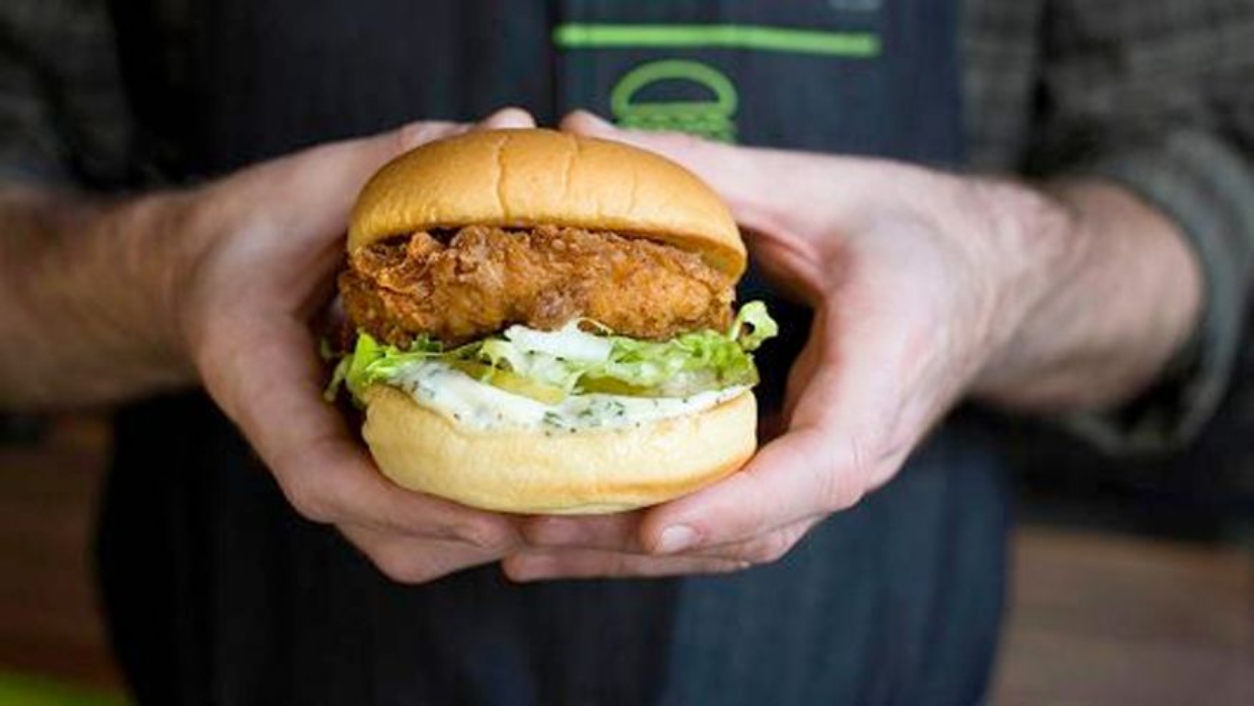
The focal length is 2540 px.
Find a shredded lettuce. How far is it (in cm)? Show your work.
Position in the image: (576, 358)
Edge pixels: (335, 367), (778, 332)
Size in pixels = sqrt((778 - 335)**2 + (367 - 332)**2) = 444 px
Actual size ~ 11.7 cm
Distance = focal length * actual size / size in pixels = 2540 * 11.7 / 444 = 66.9 cm
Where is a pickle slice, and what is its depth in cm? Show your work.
Position in the image: (511, 381)
Edge pixels: (450, 363), (564, 398)
Size in pixels = sqrt((564 - 450)**2 + (398 - 363)**2) = 119 px
Actual size ~ 3.1 cm
Distance = focal length * actual size / size in pixels = 2540 * 3.1 / 119 = 66.2 cm
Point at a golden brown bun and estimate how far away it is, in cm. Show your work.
Position in the image: (557, 457)
Edge pixels: (371, 451), (746, 457)
Size in pixels = sqrt((746 - 371)**2 + (457 - 451)**2) = 375 px
Actual size ~ 9.6 cm
Distance = focal length * actual size / size in pixels = 2540 * 9.6 / 375 = 65.0 cm
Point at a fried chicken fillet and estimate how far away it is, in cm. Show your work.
Position in the image: (528, 285)
Edge pixels: (339, 282), (732, 285)
Size in pixels = sqrt((732 - 339)**2 + (285 - 282)**2) = 393 px
Actual size ~ 10.3 cm
Distance = focal length * actual size / size in pixels = 2540 * 10.3 / 393 = 66.6 cm
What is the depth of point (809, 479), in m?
0.67
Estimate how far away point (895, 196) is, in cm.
74.9
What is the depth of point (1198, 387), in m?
0.91
